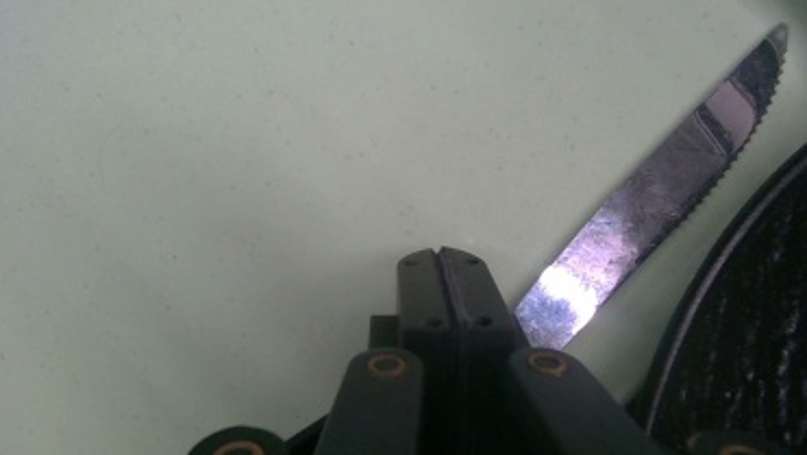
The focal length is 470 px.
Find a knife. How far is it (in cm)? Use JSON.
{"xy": [649, 205], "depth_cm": 10.8}
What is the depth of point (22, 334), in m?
0.126
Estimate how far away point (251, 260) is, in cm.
12.0
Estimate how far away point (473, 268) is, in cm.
9.3
